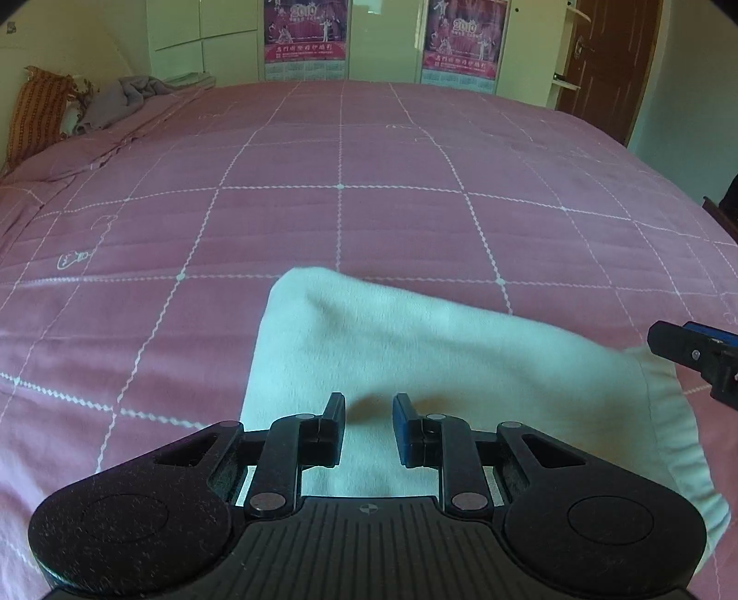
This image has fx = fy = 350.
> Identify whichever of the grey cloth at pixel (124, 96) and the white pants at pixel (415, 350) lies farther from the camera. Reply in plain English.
It would be the grey cloth.
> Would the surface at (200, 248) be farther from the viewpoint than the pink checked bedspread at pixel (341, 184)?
no
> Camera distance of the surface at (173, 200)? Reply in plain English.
The surface at (173, 200) sits about 0.367 meters away.
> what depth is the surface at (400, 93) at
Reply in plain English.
Close to 0.831 meters.
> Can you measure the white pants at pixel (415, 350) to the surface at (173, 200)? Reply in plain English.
About 0.359 meters.
